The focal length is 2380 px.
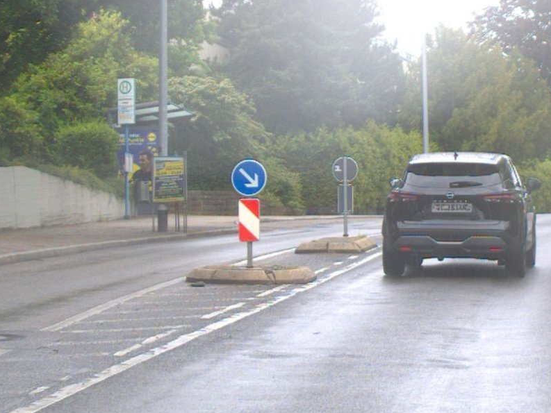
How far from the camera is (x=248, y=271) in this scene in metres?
28.5

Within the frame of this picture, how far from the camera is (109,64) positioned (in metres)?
61.9

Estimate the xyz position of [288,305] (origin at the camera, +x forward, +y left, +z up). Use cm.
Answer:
(2502, -14, -103)

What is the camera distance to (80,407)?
14.5m

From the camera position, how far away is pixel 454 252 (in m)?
29.6

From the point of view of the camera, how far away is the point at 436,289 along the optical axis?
28424 mm

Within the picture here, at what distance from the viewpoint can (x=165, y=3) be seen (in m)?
54.4

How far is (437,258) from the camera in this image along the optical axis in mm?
29758

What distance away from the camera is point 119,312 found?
23.2 meters

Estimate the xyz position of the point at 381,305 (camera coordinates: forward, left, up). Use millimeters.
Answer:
(25592, -1136, -1054)

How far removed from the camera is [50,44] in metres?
50.1
